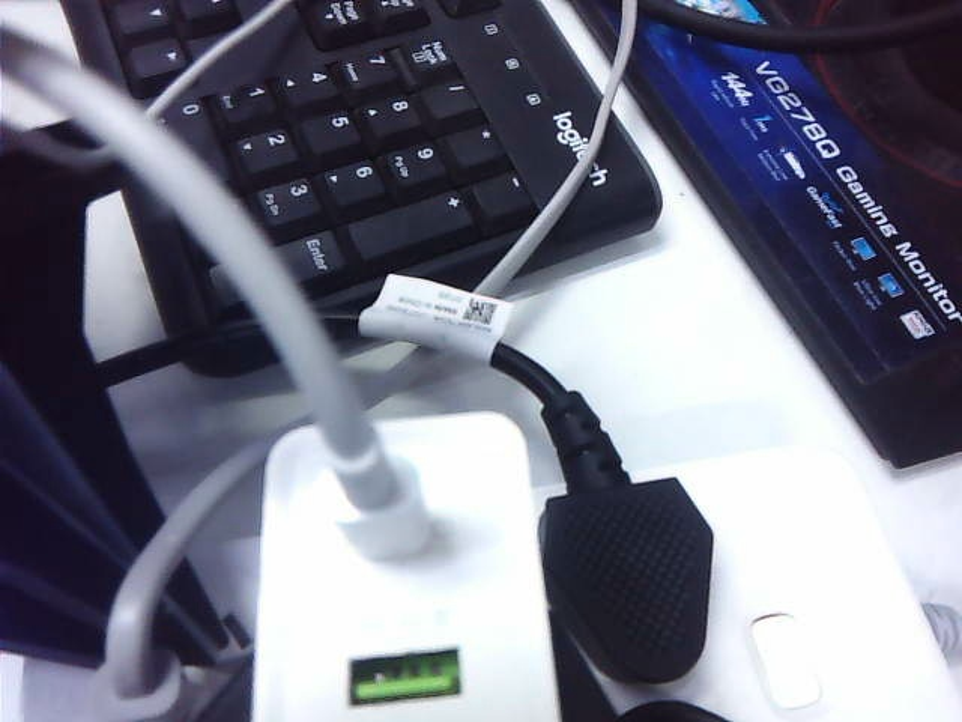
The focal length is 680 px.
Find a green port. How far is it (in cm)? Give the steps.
Location: (415, 676)
Edge pixels: (350, 683), (459, 671)
Apparent size = sqrt((459 - 350)**2 + (683 - 671)**2) = 110 px
Real size ~ 1.3 cm
Distance from the camera = focal length * real size / apparent size = 680 * 1.3 / 110 = 8.0 cm
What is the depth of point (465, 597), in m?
0.084
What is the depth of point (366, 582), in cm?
8.3
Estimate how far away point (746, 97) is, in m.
0.242
